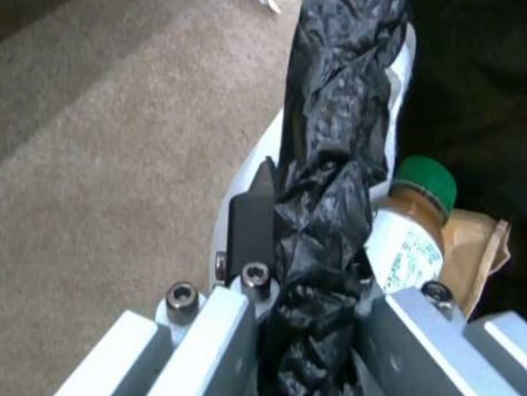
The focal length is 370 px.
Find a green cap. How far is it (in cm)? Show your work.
Pixel: (422, 174)
Edges: (422, 193), (440, 163)
Apparent size = sqrt((440 - 422)^2 + (193 - 163)^2) = 35 px
Real size: about 2.3 cm
Distance = focal length * real size / apparent size = 370 * 2.3 / 35 = 24.3 cm
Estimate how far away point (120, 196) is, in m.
0.49
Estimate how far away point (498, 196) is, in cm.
23.9
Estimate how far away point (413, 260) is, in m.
0.21
